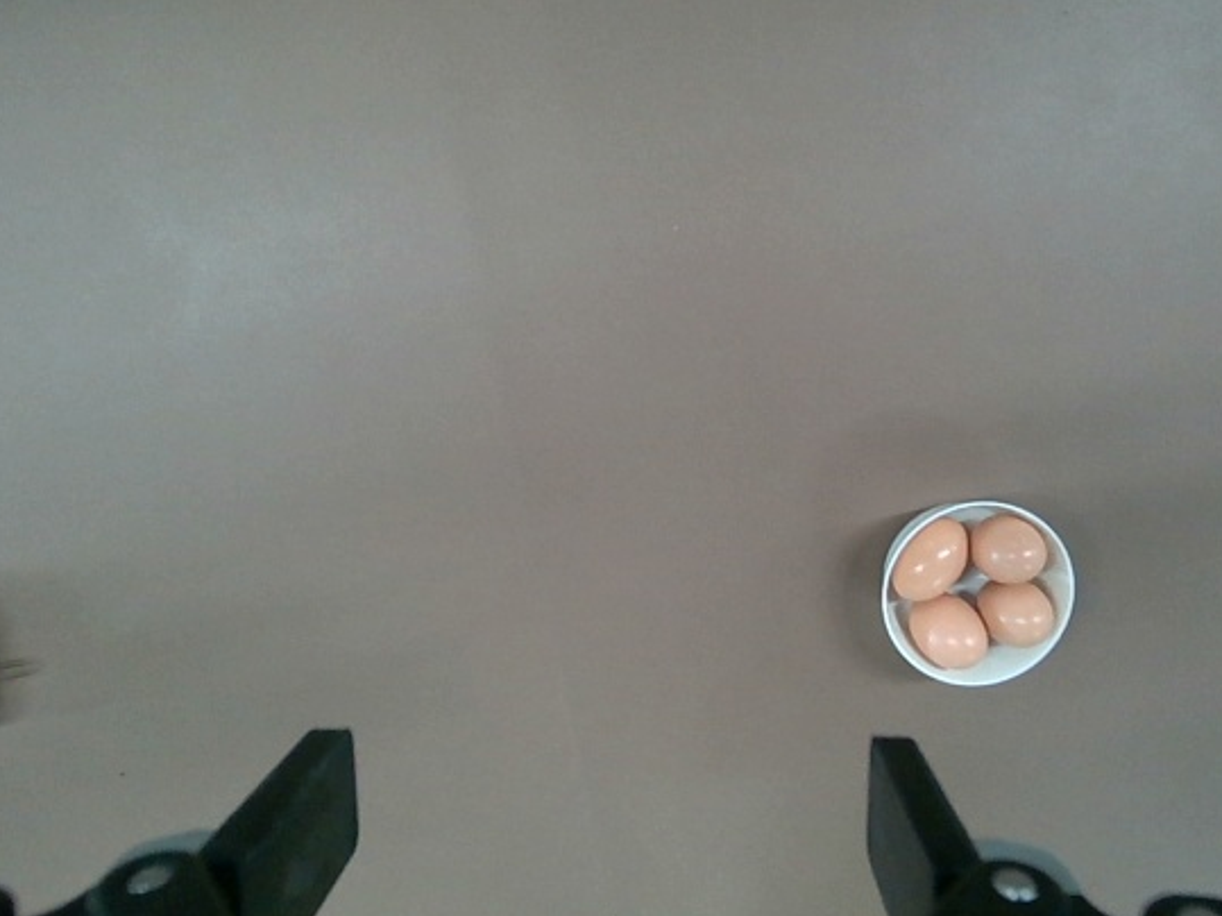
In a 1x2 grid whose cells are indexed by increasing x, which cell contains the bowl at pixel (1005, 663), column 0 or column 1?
column 1

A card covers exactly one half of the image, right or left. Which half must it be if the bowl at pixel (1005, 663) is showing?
left

